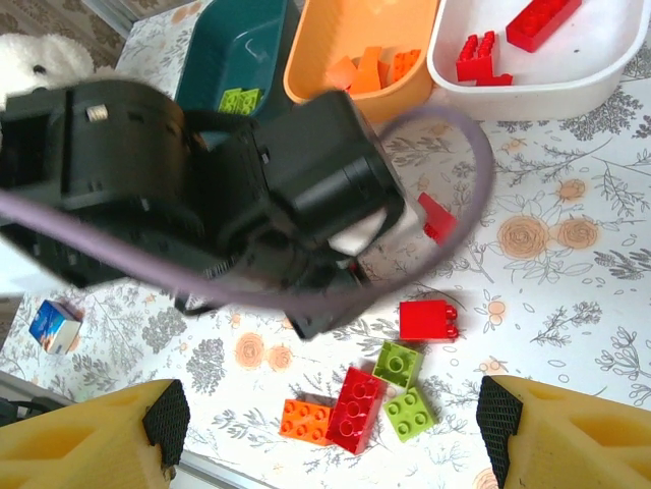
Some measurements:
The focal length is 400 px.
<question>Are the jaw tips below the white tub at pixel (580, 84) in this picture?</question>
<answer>Yes.</answer>
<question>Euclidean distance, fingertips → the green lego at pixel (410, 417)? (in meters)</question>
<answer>That's about 0.252m.</answer>
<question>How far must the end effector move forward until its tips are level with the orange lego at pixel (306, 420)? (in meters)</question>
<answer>Roughly 0.184m ahead of the tips.</answer>
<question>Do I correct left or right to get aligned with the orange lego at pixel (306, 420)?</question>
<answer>The orange lego at pixel (306, 420)? left.</answer>
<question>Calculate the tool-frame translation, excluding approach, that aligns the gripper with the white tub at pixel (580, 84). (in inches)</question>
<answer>It's 7.4in to the right and 2.2in up.</answer>
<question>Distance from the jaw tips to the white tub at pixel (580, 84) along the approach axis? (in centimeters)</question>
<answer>About 24.6cm.</answer>
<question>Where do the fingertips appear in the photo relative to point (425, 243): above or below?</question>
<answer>In the photo, the fingertips are below point (425, 243).</answer>
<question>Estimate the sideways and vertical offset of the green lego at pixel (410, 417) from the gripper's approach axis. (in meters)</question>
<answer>You'd move 0.065m to the right and 0.186m down.</answer>
